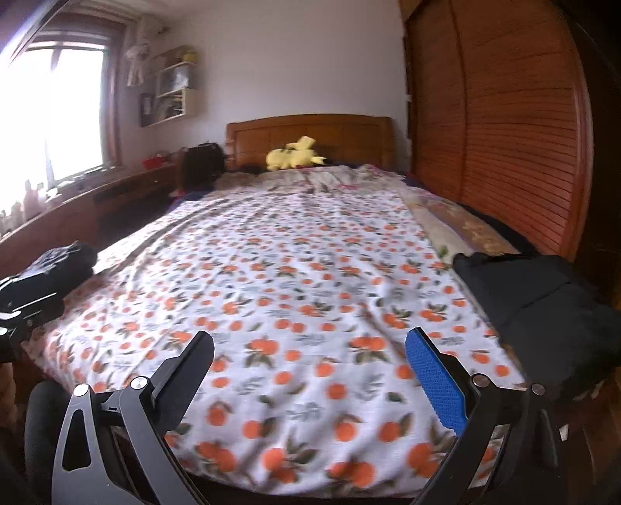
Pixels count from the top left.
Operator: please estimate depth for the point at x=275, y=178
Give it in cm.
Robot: 162.9cm.
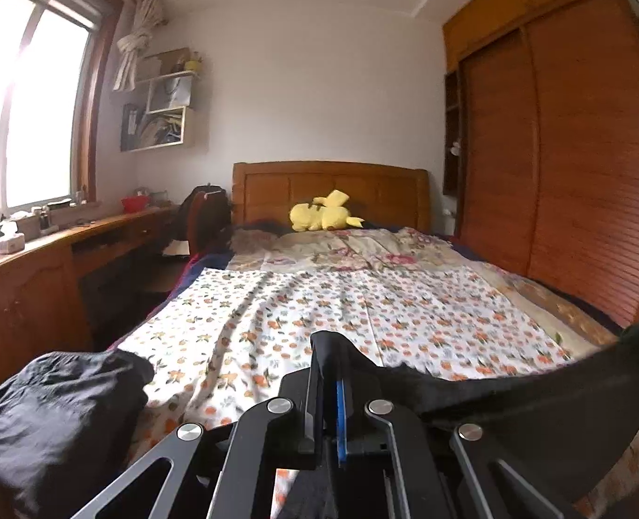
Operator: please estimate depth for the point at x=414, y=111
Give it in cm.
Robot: 200.6cm.
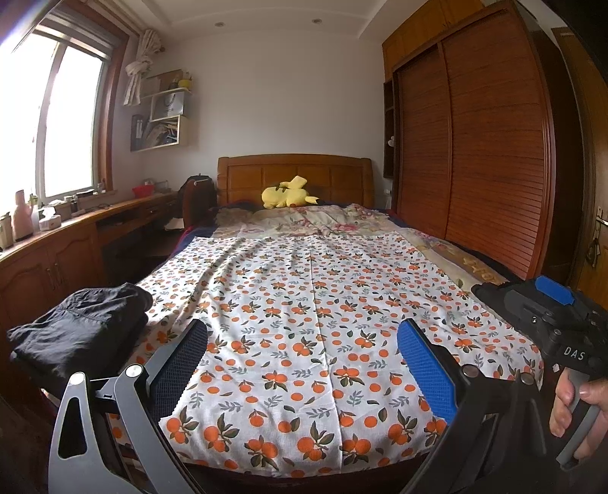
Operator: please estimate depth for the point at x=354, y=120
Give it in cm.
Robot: 202.2cm.
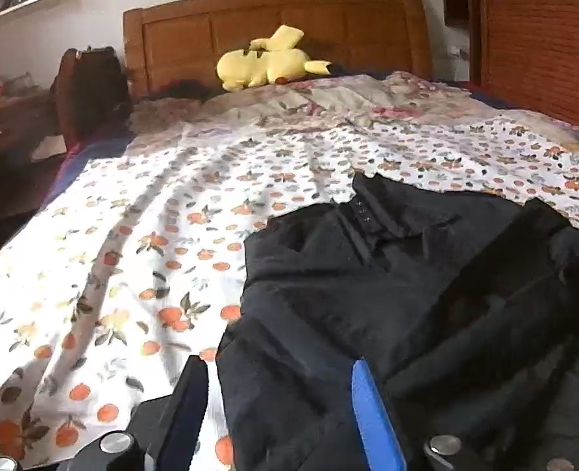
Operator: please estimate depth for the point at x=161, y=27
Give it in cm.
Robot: 164.9cm.
